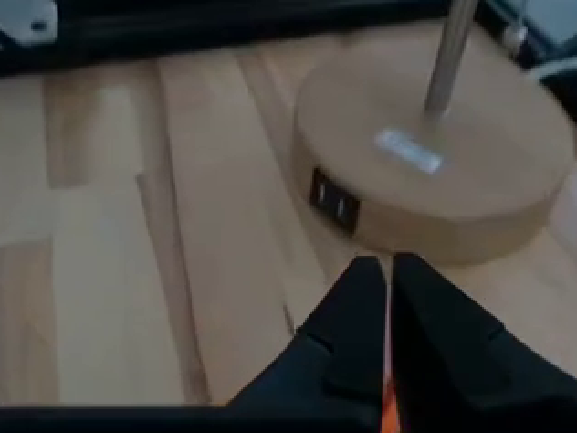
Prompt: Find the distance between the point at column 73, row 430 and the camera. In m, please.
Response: 0.037 metres

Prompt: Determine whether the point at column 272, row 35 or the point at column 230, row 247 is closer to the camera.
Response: the point at column 230, row 247

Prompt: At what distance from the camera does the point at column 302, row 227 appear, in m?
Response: 0.283 metres

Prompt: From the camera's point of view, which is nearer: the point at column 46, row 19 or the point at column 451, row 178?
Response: the point at column 451, row 178

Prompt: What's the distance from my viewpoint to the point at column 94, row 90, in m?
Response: 0.346 metres

